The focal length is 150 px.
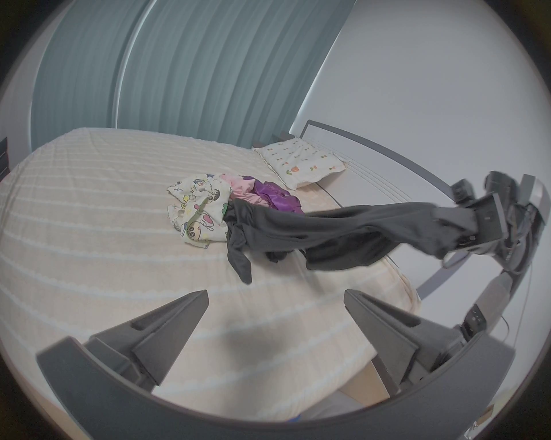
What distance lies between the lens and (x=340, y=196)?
0.903 metres

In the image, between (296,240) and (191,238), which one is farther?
(191,238)

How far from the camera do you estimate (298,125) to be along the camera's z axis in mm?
1399

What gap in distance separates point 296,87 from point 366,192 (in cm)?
136.4

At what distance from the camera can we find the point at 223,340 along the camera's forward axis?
196 millimetres

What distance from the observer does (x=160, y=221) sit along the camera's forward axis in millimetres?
322

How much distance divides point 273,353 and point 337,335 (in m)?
0.156

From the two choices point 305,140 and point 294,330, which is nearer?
point 294,330

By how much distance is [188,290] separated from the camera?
238 millimetres

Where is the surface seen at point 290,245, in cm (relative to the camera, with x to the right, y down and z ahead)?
(2.7, 4.5, 26.1)

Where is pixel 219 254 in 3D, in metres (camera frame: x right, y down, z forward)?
(-0.129, 0.081, 0.329)

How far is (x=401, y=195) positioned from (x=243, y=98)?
1.500 m

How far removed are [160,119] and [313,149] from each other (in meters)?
1.407

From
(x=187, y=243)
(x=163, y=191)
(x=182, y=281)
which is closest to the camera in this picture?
(x=182, y=281)

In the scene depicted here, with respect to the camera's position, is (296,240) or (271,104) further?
(271,104)

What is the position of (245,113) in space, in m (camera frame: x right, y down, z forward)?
(-0.293, -1.057, 1.267)

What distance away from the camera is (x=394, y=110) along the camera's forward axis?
0.582 meters

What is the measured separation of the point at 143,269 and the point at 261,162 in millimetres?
983

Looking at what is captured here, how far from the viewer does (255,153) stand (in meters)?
1.172

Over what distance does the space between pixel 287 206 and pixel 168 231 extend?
0.353 meters

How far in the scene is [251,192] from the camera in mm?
495

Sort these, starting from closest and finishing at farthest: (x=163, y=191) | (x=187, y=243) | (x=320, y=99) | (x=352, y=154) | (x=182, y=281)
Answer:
(x=182, y=281)
(x=187, y=243)
(x=163, y=191)
(x=352, y=154)
(x=320, y=99)

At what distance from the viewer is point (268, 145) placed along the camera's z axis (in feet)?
3.921
